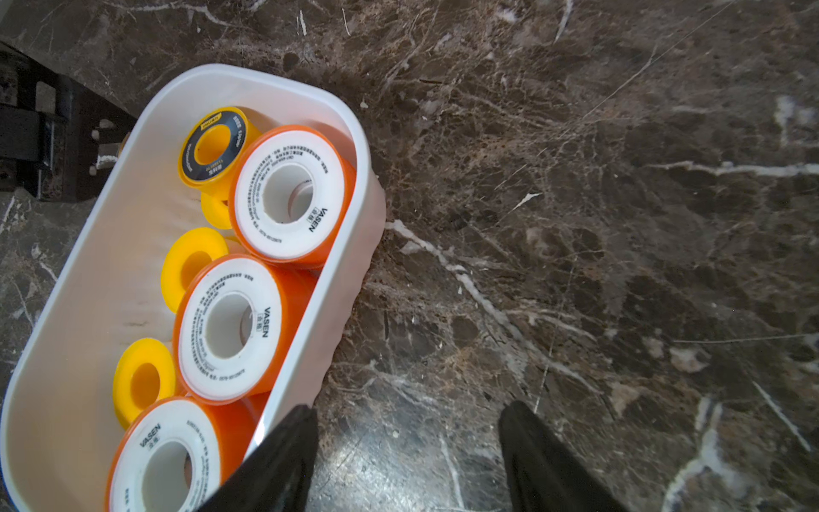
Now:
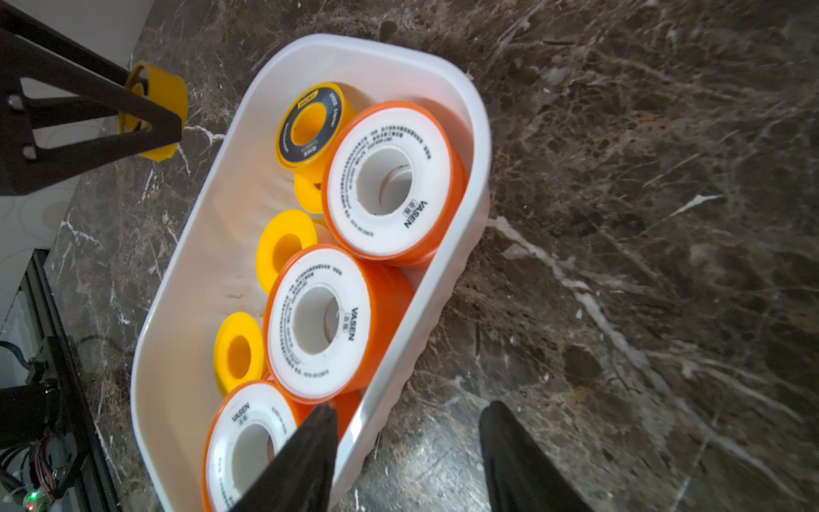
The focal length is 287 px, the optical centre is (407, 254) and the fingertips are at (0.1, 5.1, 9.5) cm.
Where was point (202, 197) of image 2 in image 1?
[92, 220]
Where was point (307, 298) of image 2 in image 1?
[219, 308]
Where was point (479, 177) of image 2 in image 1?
[361, 185]
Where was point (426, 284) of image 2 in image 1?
[324, 276]
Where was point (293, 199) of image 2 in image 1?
[200, 218]
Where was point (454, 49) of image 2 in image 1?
[350, 81]
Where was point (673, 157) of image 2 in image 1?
[511, 167]
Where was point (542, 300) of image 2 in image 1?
[433, 284]
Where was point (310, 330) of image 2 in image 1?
[225, 338]
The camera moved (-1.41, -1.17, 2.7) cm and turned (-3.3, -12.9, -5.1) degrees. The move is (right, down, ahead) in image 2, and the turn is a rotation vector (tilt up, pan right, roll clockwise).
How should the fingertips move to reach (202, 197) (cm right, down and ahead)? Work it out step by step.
Same point in image 1: (92, 220)
Lens distortion: small
With the camera's turn undone = (92, 220) rotated by (3.3, 12.9, 5.1) degrees = (210, 190)
Parallax in x = 210 - 202 = 8 px, too small to triangulate
Depth ~ 17.9 cm
Right of the camera ~ -12.9 cm
Down from the camera ~ -3.3 cm
From the fingertips = (right, down, depth) - fingertips = (-12.9, -3.3, 17.9) - (0.1, 5.1, 9.5) = (-13.0, -8.4, 8.4) cm
Would the fingertips close on that exact spot? no
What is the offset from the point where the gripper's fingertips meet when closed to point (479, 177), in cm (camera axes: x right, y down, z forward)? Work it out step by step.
Same point in image 1: (361, 185)
Lens distortion: small
With the camera's turn undone = (361, 185) rotated by (3.3, 12.9, 5.1) degrees = (433, 167)
Parallax in x = 433 - 479 = -46 px
Pixels from centre = 433 - 407 = 26 px
Depth = (focal length * move right - pixels from centre * move ahead) / parallax = (287 * (-1.41) - 26 * 2.7) / (-46) = (-404.67 - 70.2) / (-46) = -474.87 / (-46) = 10.3 cm
Right of the camera ~ 2.6 cm
Down from the camera ~ -2.6 cm
From the fingertips = (right, down, depth) - fingertips = (2.6, -2.6, 10.3) - (0.1, 5.1, 9.5) = (2.5, -7.7, 0.8) cm
Would the fingertips close on that exact spot? no
